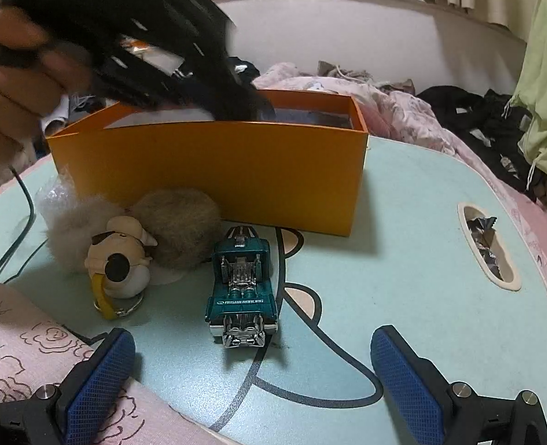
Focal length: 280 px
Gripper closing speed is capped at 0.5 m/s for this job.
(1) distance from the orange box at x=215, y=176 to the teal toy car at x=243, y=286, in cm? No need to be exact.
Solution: About 7 centimetres.
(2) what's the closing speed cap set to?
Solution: 0.5 m/s
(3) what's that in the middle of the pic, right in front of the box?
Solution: a teal toy car
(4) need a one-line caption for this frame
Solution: A gripper's view of a small toy car, a dog figure and an open box on a pale table.
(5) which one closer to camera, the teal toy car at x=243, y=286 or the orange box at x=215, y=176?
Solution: The teal toy car.
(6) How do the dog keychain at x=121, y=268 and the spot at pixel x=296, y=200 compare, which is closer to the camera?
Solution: The dog keychain at x=121, y=268.
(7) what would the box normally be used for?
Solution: holding or storing things
